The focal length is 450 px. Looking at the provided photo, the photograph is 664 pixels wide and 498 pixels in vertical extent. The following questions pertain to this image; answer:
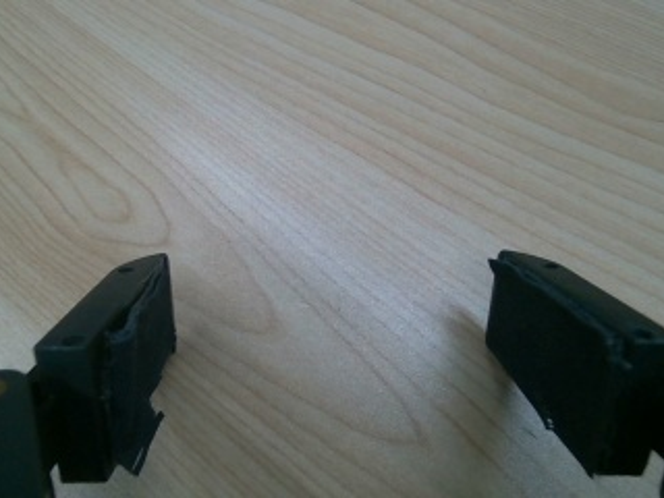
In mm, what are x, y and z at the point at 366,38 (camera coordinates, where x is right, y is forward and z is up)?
(12, 161, 75)

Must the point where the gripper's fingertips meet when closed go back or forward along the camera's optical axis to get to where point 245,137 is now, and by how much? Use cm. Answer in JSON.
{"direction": "forward", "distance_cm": 2.1}

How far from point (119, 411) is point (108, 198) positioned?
0.075 m

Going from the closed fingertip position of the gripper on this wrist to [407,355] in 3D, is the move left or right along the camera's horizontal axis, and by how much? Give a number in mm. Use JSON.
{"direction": "right", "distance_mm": 18}

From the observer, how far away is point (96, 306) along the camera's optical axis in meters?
0.068

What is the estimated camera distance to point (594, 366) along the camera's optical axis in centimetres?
6.7

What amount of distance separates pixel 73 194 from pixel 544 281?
0.117 m

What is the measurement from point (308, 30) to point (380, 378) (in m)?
0.124

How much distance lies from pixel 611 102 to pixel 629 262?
0.195ft

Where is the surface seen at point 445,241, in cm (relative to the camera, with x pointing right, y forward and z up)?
(2.9, 12.1, 0.2)

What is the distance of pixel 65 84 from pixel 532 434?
16.6cm

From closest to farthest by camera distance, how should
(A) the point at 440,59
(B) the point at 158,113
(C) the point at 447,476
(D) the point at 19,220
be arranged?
1. (C) the point at 447,476
2. (D) the point at 19,220
3. (B) the point at 158,113
4. (A) the point at 440,59

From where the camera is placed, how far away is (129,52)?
15.0 cm

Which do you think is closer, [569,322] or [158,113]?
[569,322]

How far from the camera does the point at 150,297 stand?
76 millimetres

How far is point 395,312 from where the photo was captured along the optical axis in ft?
0.363

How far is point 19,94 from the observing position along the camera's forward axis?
13.7 centimetres

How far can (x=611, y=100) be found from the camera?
152 mm

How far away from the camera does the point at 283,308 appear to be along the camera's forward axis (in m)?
0.109

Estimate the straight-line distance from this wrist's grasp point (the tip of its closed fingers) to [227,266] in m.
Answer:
0.026

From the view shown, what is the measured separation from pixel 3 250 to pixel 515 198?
139 millimetres

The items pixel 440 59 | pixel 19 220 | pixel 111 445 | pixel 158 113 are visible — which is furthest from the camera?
pixel 440 59

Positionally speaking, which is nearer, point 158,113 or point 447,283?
point 447,283

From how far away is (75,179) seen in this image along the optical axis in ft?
0.401

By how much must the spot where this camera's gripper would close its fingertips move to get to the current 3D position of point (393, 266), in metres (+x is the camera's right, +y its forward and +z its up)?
(0.016, 0.004, 0.004)

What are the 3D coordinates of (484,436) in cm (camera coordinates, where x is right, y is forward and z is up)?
(3.2, 9.9, -4.0)

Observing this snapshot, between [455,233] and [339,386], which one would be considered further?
[455,233]
